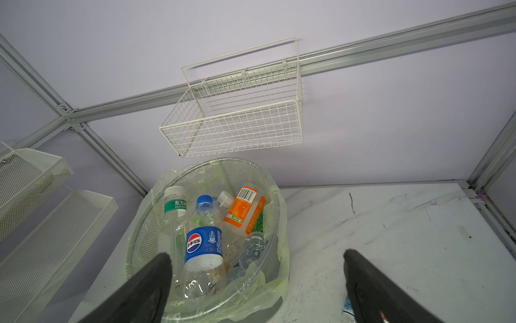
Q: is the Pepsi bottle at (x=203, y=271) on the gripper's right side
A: no
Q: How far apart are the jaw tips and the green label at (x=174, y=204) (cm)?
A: 29.8 cm
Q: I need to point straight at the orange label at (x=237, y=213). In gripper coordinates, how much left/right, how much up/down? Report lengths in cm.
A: 3.5 cm to the left / 15.1 cm down
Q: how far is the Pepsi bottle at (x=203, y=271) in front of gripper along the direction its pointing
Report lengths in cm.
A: 9.5 cm
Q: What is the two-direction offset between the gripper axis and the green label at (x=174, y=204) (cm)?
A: 15.6 cm to the left / 14.3 cm down
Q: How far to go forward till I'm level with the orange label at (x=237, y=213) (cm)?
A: 19.8 cm
